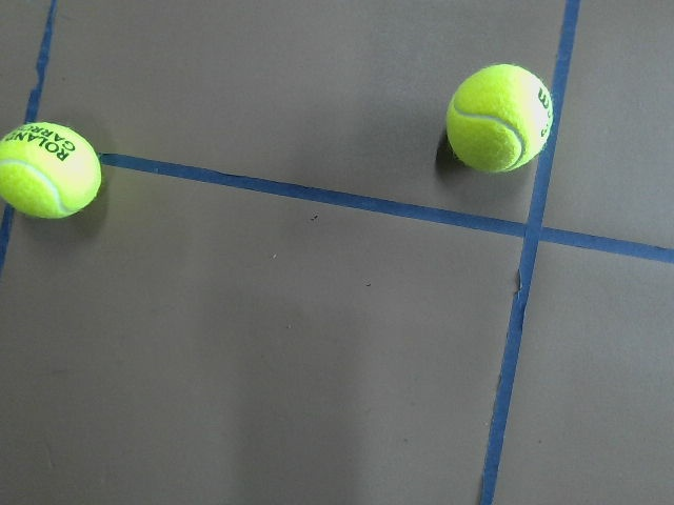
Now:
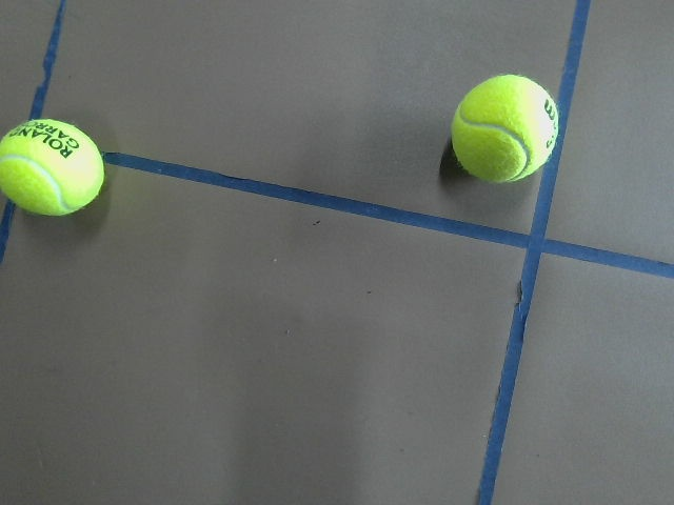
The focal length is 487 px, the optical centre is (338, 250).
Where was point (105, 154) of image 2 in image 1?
[102, 155]
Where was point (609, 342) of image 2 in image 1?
[608, 328]
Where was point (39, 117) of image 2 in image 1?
[34, 120]
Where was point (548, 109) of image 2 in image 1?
[541, 98]
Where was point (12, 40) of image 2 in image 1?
[4, 43]
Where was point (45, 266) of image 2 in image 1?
[47, 269]
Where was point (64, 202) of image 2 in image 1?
[63, 205]
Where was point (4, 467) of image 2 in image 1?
[14, 468]
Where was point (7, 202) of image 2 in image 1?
[6, 206]
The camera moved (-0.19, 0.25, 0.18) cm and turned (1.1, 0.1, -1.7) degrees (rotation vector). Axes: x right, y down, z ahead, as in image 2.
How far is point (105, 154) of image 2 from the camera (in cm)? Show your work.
Same point in image 1: (102, 155)
Lens distortion: small
Corrected for the turn = (102, 155) rotated by (-1.1, -0.1, 1.7) degrees = (105, 158)
Parallax in y = 158 - 154 = 4 px, too small to triangulate
Estimated depth ≈ 38.3 cm
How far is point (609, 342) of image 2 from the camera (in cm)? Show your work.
Same point in image 1: (608, 328)
Lens distortion: small
Corrected for the turn = (608, 328) rotated by (-1.1, -0.1, 1.7) degrees = (605, 346)
Parallax in x = 605 - 609 = -4 px, too small to triangulate
Estimated depth ≈ 34.2 cm
